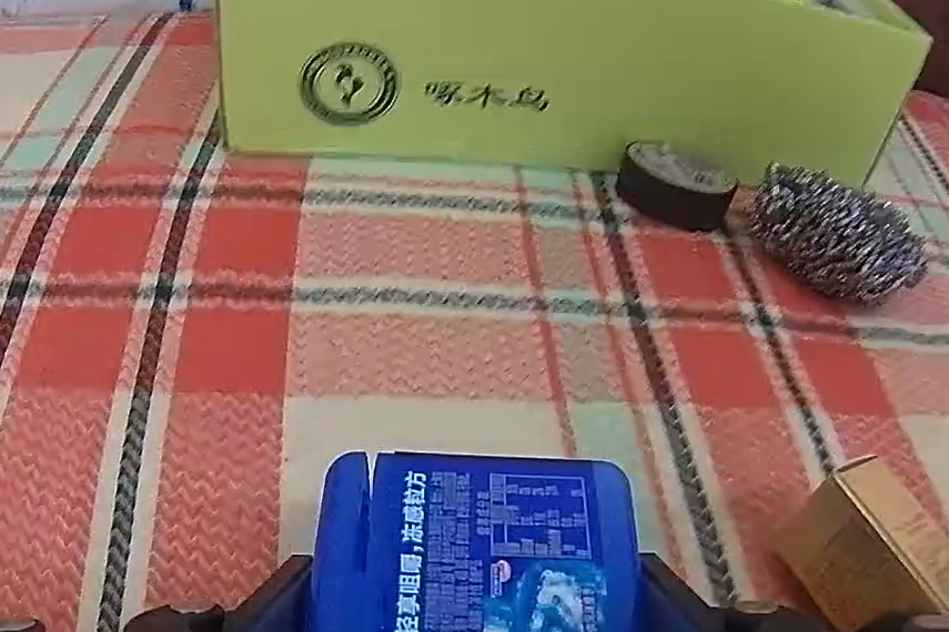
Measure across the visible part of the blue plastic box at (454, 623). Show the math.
Real size ≈ 5.5 cm
Opposite edges: (302, 622), (640, 626)
Size in the image = sqrt((640 - 302)^2 + (626 - 622)^2) = 338 px
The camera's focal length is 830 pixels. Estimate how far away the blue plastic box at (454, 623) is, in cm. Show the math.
Distance from the camera = focal length * real size / size in the image = 830 * 5.5 / 338 = 13.5 cm
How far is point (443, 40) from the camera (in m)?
0.276
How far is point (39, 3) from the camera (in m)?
0.389
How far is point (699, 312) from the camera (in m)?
0.283
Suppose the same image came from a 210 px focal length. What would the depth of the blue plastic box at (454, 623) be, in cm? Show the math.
Distance from the camera = focal length * real size / size in the image = 210 * 5.5 / 338 = 3.4 cm
